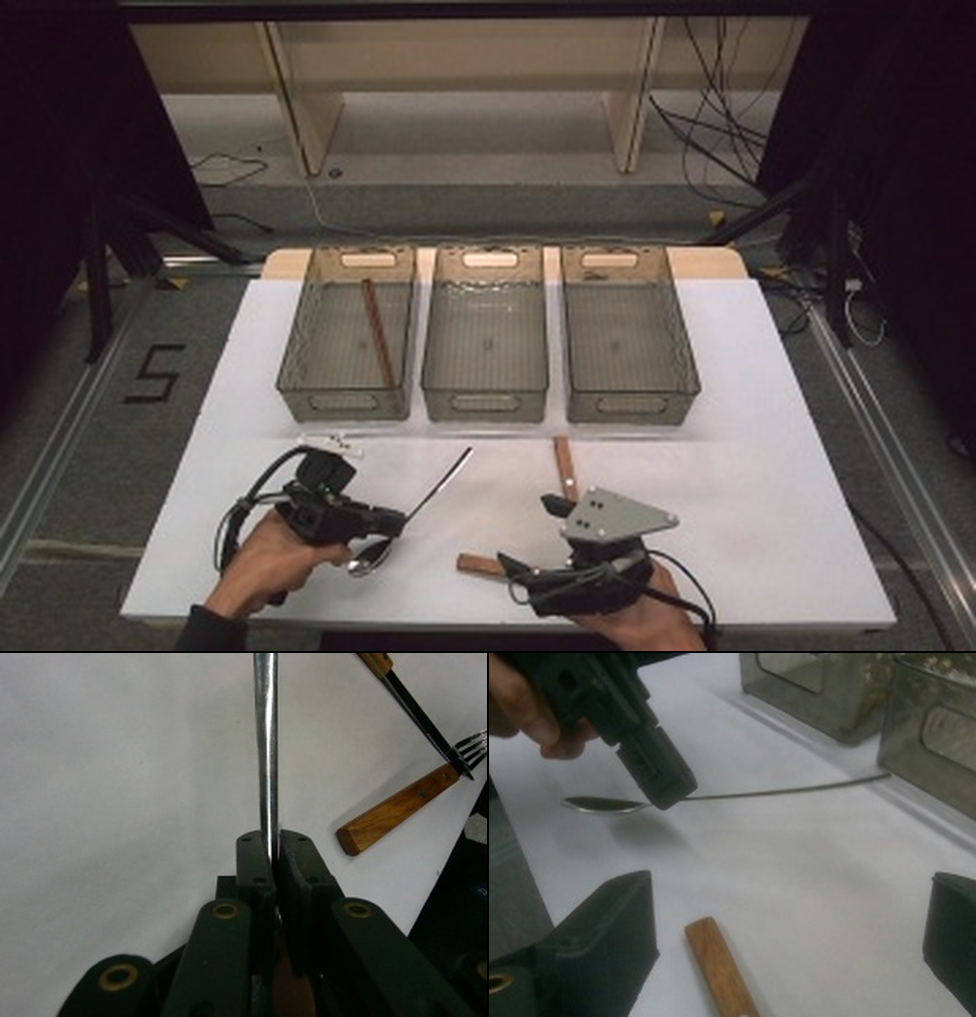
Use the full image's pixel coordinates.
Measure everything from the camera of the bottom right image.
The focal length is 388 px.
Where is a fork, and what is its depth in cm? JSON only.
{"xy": [734, 1005], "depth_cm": 16.0}
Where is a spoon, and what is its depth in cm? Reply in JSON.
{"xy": [734, 794], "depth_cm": 27.6}
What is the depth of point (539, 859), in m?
0.242
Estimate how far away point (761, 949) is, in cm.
19.2
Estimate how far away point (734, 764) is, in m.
0.301
